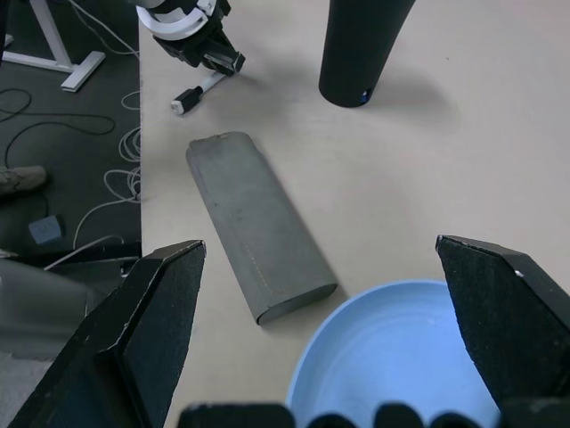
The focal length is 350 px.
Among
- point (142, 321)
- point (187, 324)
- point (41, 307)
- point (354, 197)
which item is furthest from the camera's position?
point (41, 307)

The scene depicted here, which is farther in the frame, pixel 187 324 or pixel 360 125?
pixel 360 125

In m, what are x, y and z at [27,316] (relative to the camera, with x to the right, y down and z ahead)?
(-0.264, 0.105, 0.359)

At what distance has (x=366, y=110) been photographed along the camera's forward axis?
0.365 meters

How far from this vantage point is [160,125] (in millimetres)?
329

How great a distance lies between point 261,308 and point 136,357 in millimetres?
156

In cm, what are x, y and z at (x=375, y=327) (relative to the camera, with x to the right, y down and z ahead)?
(6.1, 7.1, 22.4)

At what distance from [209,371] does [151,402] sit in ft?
0.501

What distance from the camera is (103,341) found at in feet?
0.189

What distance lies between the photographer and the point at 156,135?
1.055ft

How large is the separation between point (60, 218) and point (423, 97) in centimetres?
109.1

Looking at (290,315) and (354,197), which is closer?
(290,315)

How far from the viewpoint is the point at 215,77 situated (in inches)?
14.56

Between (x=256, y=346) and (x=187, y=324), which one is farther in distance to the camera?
(x=256, y=346)

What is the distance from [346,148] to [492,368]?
0.270 meters

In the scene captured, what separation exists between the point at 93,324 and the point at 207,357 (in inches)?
6.50

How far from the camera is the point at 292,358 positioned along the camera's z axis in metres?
0.218

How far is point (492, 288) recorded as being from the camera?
0.254 feet

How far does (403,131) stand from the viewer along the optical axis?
350 mm

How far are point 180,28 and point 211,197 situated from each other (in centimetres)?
15.7

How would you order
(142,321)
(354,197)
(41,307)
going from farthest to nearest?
1. (41,307)
2. (354,197)
3. (142,321)

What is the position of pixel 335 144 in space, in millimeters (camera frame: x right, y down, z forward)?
(52, -68, 331)

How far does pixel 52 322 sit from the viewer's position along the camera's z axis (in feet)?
1.251
